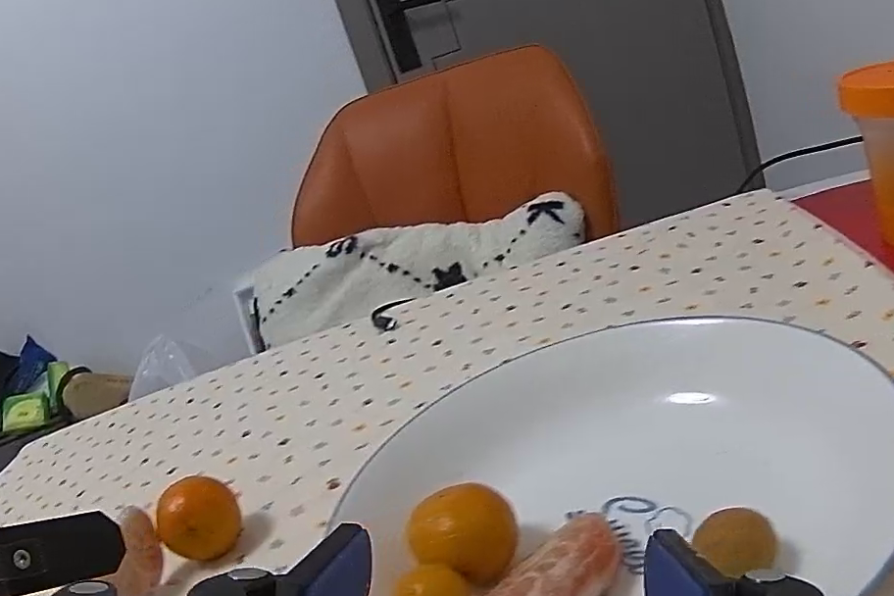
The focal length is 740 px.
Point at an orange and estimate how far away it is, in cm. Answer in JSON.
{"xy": [464, 524], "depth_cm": 24.4}
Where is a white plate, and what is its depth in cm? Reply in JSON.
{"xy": [660, 422], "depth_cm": 30.3}
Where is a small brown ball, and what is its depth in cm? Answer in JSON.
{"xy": [736, 542], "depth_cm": 21.0}
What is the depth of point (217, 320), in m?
1.840
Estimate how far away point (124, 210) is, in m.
1.699
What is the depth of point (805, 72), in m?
1.341
